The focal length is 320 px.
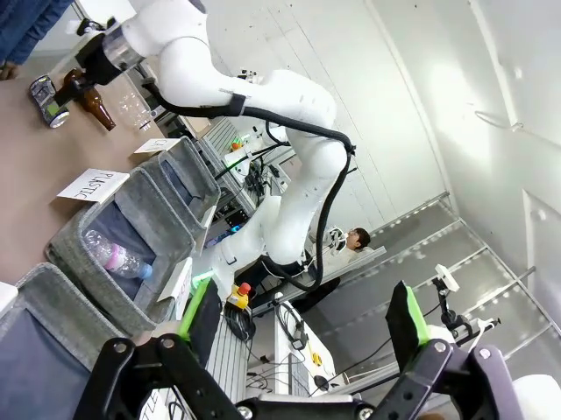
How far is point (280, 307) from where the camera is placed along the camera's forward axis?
1.165 metres

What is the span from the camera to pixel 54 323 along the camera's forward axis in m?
0.328

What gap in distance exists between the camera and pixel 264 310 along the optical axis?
1.147 meters

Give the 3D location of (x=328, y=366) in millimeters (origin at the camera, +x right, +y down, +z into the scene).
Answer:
(182, 617, 1294)

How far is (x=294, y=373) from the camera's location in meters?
1.001

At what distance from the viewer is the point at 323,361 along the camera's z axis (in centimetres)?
126.2

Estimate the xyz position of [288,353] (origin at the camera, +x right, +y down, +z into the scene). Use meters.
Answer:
(0.007, 0.443, 1.045)

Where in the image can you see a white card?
(92, 184)

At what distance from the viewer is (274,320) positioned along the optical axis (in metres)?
1.115

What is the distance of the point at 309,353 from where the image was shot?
119.6 centimetres

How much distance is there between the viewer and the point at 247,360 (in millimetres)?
948
